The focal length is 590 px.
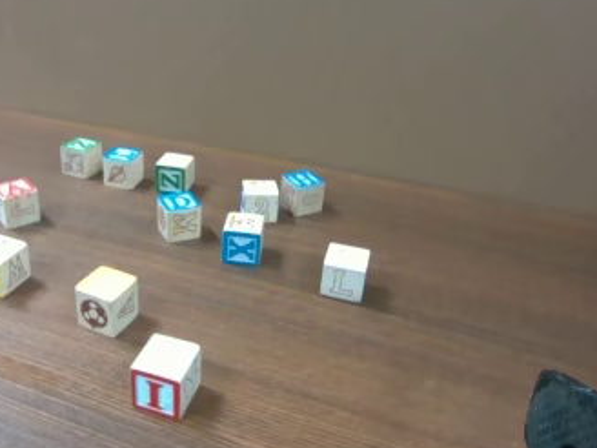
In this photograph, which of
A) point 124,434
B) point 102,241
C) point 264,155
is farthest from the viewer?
point 264,155

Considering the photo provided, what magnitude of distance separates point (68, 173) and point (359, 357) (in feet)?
1.171

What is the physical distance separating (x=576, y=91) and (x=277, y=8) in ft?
0.957

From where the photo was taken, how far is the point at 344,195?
588mm

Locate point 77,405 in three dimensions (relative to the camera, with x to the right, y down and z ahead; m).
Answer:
(-0.124, 0.101, 0.328)

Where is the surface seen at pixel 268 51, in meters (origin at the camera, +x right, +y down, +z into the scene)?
(-0.032, -0.181, 0.608)

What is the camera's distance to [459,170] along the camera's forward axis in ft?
2.023

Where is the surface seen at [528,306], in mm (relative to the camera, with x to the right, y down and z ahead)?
(167, 60, 454)

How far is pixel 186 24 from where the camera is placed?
24.28 inches

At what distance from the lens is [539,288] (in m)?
0.478

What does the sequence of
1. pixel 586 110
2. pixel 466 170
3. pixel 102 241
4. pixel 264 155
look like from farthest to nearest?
pixel 264 155
pixel 466 170
pixel 586 110
pixel 102 241

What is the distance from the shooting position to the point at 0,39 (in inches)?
27.01

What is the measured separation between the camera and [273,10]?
0.586 metres

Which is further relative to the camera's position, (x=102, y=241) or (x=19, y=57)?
(x=19, y=57)

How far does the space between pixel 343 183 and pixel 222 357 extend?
11.29 inches

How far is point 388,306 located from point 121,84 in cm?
42.3

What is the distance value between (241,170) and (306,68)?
0.127m

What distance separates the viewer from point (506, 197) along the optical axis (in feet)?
2.021

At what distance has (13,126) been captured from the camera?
67.7 cm

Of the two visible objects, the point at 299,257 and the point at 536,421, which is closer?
the point at 536,421

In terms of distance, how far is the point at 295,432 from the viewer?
0.330 metres

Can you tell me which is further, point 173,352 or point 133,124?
point 133,124

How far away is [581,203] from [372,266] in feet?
0.835
